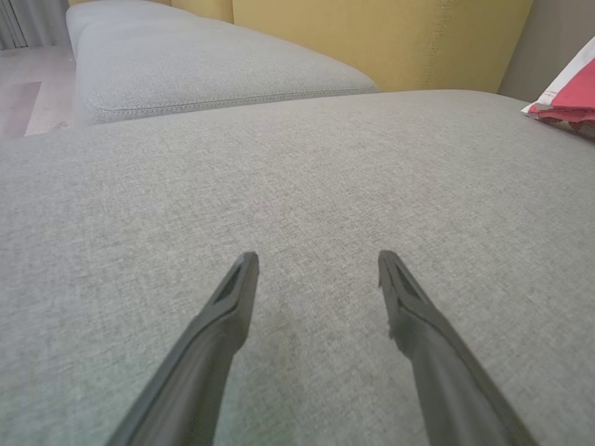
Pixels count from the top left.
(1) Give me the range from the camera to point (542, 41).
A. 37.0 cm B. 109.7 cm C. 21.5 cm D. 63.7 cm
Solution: D
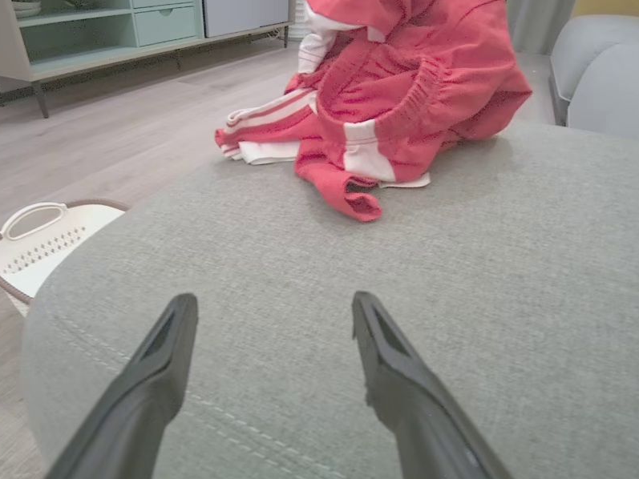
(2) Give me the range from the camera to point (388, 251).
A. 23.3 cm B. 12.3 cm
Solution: A
